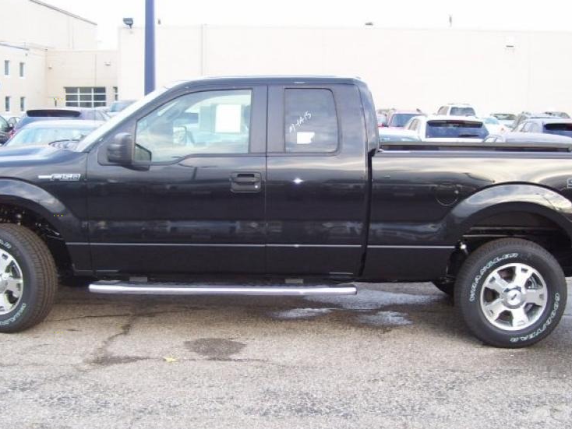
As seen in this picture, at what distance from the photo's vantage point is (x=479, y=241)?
248 inches

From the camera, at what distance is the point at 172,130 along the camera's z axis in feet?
19.8

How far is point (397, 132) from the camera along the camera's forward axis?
17.7 m

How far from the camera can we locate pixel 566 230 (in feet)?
19.4

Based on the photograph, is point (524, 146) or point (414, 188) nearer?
point (414, 188)

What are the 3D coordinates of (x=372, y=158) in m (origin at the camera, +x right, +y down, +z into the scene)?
(0.65, -0.42, 5.94)

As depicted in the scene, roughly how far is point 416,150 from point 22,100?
200ft

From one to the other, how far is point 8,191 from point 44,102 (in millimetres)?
64567

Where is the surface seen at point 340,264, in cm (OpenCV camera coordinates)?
(42, 38, 601)

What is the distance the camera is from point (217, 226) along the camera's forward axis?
233 inches

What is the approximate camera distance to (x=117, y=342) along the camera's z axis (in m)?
6.01

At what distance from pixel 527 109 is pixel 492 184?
49.6 m

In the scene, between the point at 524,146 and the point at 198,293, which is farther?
the point at 524,146

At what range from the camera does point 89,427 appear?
4.39 metres

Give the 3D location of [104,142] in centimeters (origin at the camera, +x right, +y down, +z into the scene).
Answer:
(-137, -54, 599)

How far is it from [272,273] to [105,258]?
1.28 meters

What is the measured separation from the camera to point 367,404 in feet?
15.7

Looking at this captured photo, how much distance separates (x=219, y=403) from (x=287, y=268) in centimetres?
153

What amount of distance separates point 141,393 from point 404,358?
1.95 meters

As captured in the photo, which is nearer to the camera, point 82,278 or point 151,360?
point 151,360

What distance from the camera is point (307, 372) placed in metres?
5.38
